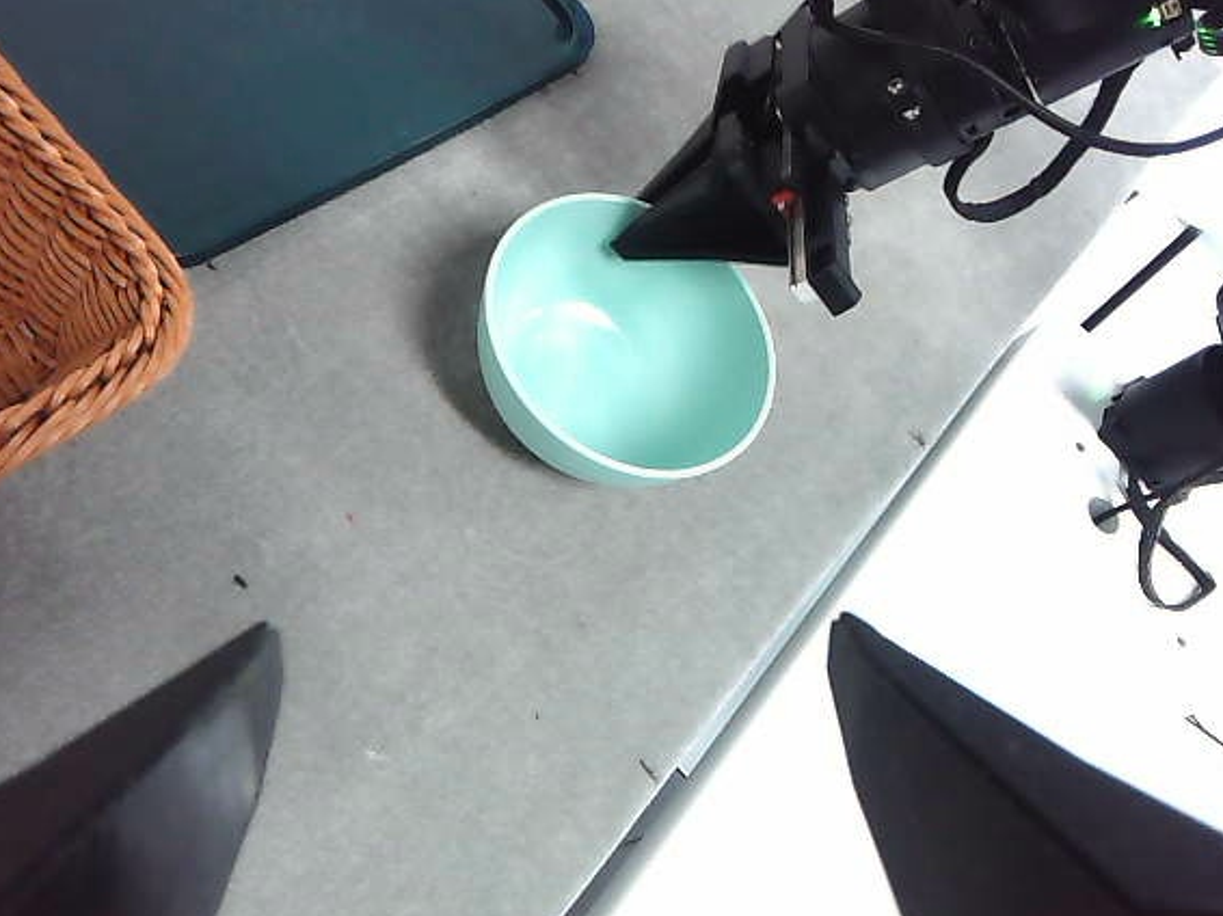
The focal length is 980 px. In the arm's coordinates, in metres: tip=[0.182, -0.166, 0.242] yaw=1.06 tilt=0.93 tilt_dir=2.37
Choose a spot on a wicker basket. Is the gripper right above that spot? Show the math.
Wicker basket: pixel (20, 305)
Going straight down, the gripper lands at: (332, 848)
Error right in the picture ~ -0.124 m
Error up in the picture ~ 0.158 m
Picture right, in the arm's axes = (cos(yaw), sin(yaw)) = (cos(1.06), sin(1.06)) = (0.489, 0.872)
Picture up, in the arm's axes = (-sin(yaw), cos(yaw)) = (-0.872, 0.489)
Move = error right * picture right + error up * picture up = -0.124 * (0.489, 0.872) + 0.158 * (-0.872, 0.489) = (-0.198, -0.031) m
Target = tip + move = (0.182, -0.166) + (-0.198, -0.031) = (-0.016, -0.197) m
Distance to move = sqrt((-0.198)**2 + (-0.031)**2) = 0.200 m
Lined up (within 0.02 m)? 0.200 >= 0.02, so no
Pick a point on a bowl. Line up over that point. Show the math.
Bowl: pixel (632, 370)
Going straight down, the gripper lands at: (332, 848)
Error right in the picture ~ 0.105 m
Error up in the picture ~ 0.191 m
Picture right, in the arm's axes = (cos(yaw), sin(yaw)) = (cos(1.06), sin(1.06)) = (0.489, 0.872)
Picture up, in the arm's axes = (-sin(yaw), cos(yaw)) = (-0.872, 0.489)
Move = error right * picture right + error up * picture up = 0.105 * (0.489, 0.872) + 0.191 * (-0.872, 0.489) = (-0.115, 0.185) m
Target = tip + move = (0.182, -0.166) + (-0.115, 0.185) = (0.067, 0.019) m
Distance to move = sqrt((-0.115)**2 + 0.185**2) = 0.218 m
Lined up already (within 0.02 m)? 0.218 >= 0.02, so no
